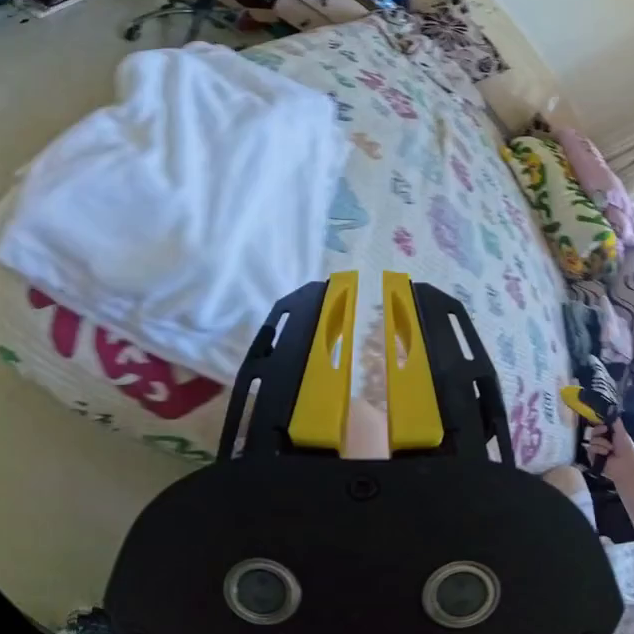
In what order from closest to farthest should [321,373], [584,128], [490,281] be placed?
[321,373] < [490,281] < [584,128]

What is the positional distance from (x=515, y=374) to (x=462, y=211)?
36.3 centimetres

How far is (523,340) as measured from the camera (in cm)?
50.0

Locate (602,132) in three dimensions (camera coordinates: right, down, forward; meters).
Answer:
(2.085, -1.299, 1.009)

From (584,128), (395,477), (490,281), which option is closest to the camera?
(395,477)

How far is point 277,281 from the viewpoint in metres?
0.220

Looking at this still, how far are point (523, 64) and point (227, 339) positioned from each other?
216.7 centimetres

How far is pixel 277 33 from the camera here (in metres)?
0.962

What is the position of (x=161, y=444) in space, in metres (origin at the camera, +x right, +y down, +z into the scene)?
(-0.122, 0.101, 0.194)

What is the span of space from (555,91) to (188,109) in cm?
227.0

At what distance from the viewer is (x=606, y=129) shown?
97.3 centimetres

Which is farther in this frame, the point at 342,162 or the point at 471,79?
the point at 471,79

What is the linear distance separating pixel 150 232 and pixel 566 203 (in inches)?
58.25

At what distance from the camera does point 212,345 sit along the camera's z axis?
202 millimetres

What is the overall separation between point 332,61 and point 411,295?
0.660 meters

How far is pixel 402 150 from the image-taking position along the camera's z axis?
1.497 ft

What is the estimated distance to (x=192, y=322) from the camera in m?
0.190

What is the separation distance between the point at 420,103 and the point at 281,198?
2.403 ft

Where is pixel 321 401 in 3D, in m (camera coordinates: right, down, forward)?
(0.001, 0.023, 0.075)

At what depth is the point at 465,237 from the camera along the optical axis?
0.486 metres

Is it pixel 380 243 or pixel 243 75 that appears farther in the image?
pixel 380 243

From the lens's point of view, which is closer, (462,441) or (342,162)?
(462,441)

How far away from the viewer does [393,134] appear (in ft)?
1.516
